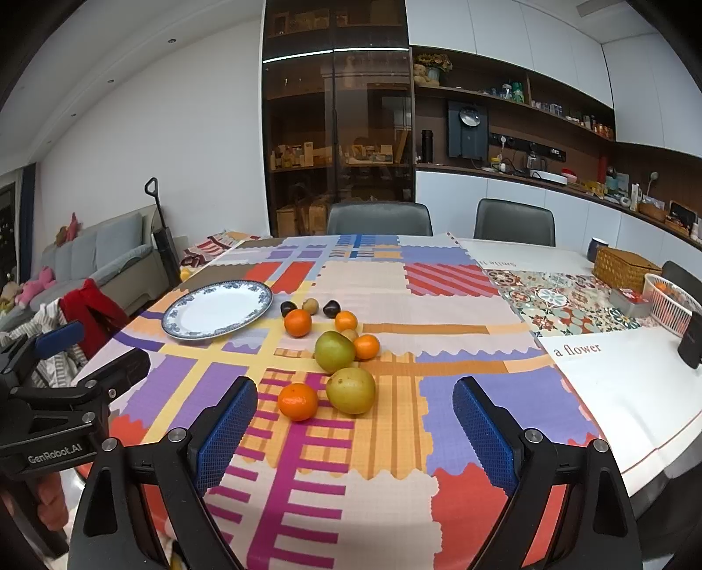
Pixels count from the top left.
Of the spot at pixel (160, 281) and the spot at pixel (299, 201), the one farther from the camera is the spot at pixel (160, 281).
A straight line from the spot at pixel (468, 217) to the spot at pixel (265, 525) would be 57.8in long.
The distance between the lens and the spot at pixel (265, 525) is 6.0in.
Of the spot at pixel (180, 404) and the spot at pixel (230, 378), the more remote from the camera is the spot at pixel (230, 378).
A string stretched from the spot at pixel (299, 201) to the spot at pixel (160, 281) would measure 58.0in.
